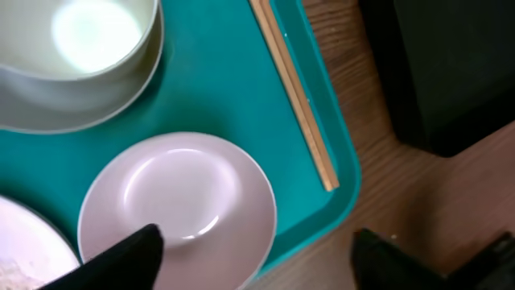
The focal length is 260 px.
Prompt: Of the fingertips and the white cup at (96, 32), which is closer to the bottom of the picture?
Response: the fingertips

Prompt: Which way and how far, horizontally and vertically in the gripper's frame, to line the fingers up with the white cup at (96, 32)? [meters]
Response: 0.110 meters left / 0.064 meters up

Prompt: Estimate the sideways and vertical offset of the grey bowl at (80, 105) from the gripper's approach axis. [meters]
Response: 0.112 meters left / 0.023 meters up

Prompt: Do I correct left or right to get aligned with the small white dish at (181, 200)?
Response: left

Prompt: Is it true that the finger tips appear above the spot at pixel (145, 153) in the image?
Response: no

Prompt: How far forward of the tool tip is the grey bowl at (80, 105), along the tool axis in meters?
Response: 0.088 meters

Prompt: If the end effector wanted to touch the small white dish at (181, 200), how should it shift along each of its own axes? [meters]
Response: 0.060 meters left / 0.058 meters down / 0.095 meters forward

